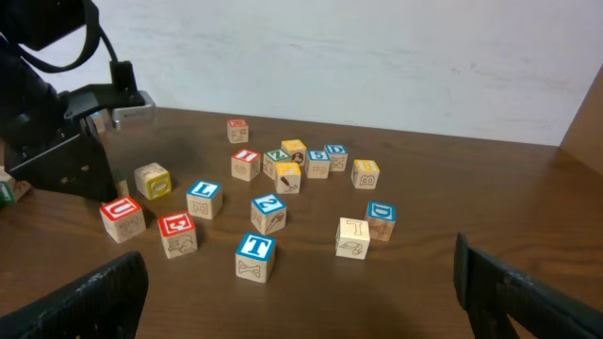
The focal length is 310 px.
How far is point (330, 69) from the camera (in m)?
0.573
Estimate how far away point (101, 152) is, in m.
0.298
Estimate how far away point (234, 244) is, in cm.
32.4
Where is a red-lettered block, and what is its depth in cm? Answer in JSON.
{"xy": [176, 225], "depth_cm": 29.6}
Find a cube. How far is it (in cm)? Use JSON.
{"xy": [254, 257], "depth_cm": 27.2}
